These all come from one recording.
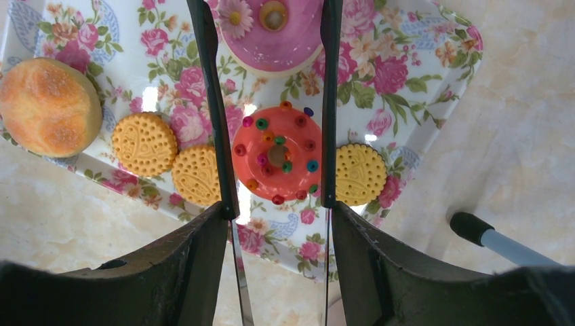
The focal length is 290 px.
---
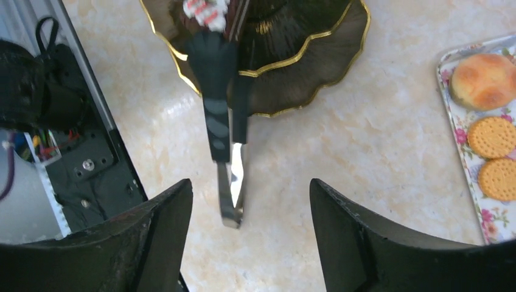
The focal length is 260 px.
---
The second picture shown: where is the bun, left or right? right
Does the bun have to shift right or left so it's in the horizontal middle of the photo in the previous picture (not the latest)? right
